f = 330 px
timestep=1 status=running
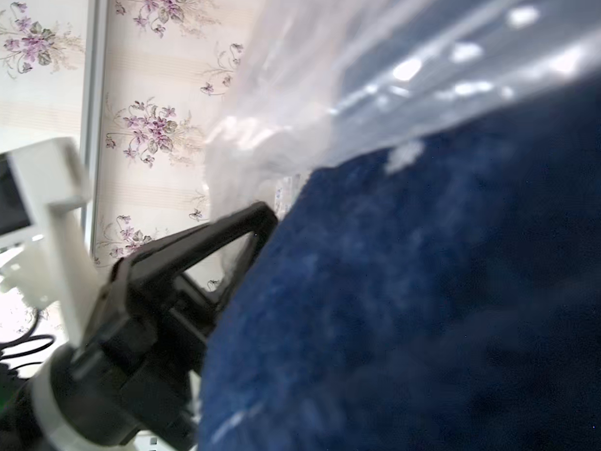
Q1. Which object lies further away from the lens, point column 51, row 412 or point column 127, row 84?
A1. Point column 127, row 84.

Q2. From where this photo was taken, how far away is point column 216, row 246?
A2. 164 mm.

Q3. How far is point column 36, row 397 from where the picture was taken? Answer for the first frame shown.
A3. 138 mm.

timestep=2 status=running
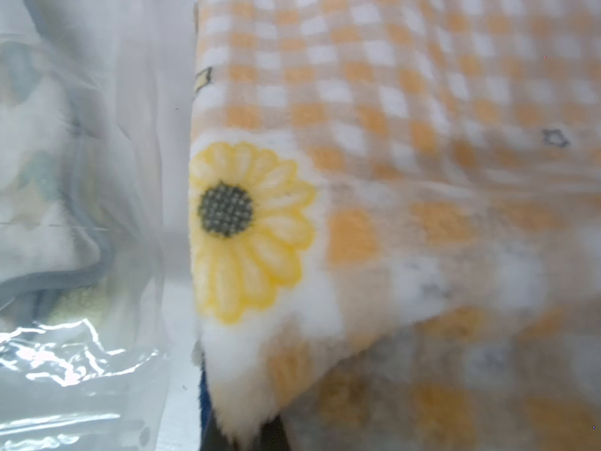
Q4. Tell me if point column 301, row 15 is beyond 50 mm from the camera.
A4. Yes.

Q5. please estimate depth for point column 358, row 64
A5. 113 mm.

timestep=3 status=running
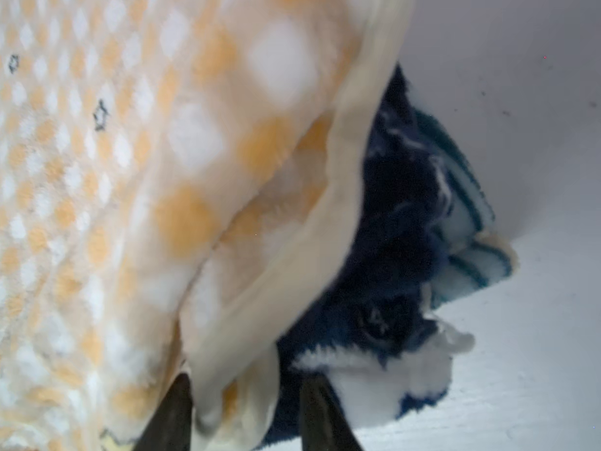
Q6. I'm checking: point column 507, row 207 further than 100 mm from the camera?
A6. Yes.

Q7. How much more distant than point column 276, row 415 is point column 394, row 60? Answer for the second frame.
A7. 38 mm.

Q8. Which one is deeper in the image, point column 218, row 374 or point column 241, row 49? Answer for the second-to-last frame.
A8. Point column 241, row 49.

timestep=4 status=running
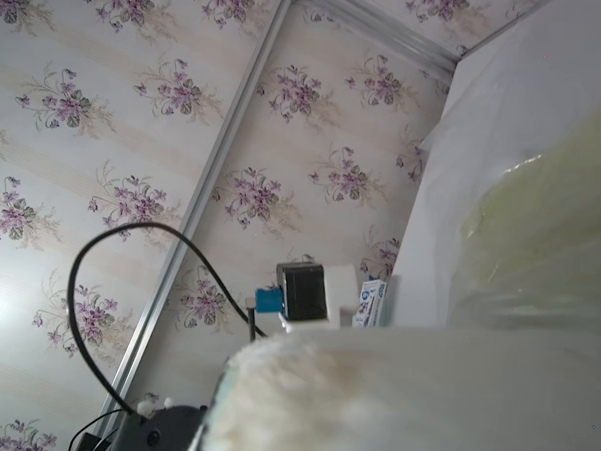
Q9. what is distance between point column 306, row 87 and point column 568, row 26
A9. 398 mm.

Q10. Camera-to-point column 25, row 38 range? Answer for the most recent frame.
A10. 513 mm.

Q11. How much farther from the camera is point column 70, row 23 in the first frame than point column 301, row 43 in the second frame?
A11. 387 mm.

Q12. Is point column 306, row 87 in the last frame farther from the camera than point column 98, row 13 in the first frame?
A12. Yes.

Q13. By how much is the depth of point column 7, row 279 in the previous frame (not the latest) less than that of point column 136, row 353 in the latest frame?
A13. 370 mm.

